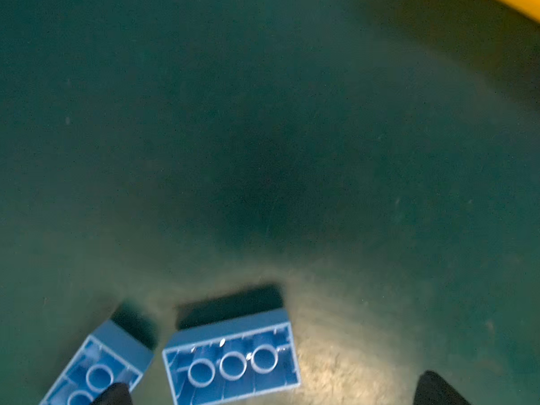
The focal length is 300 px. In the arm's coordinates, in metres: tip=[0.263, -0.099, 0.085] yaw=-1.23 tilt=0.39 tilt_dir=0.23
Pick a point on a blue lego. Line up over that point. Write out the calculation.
Blue lego: pixel (232, 359)
Where the gripper would land: (256, 300)
Offset right in the picture ≈ -0.013 m
Offset up in the picture ≈ -0.025 m
Picture right, in the arm's axes = (cos(yaw), sin(yaw)) = (cos(-1.23), sin(-1.23)) = (0.334, -0.942)
Picture up, in the arm's axes = (-sin(yaw), cos(yaw)) = (0.942, 0.334)
Move = offset right × picture right + offset up × picture up = -0.013 × (0.334, -0.942) + (-0.025) × (0.942, 0.334) = (-0.028, 0.004) m
New position = tip + move = (0.263, -0.099) + (-0.028, 0.004) = (0.235, -0.095) m
Length of the move = √((-0.028)² + 0.004²) = 0.028 m
Already lined up (within 0.02 m)? 0.028 ≥ 0.02, so no
